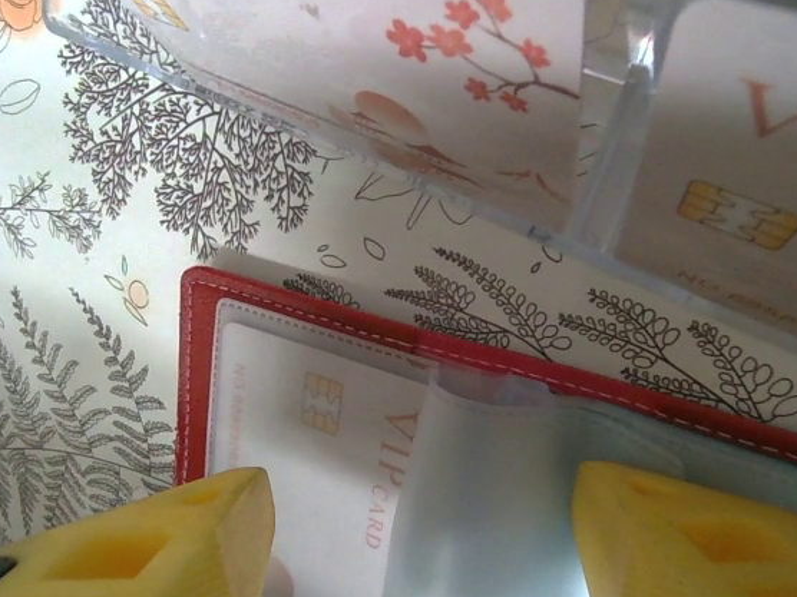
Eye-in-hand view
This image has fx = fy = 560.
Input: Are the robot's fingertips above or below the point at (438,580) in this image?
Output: above
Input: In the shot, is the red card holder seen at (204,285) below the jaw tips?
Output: no
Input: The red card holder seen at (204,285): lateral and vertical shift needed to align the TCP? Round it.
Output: 5 cm left and 2 cm up
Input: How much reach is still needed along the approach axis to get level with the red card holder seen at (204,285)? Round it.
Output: ~5 cm
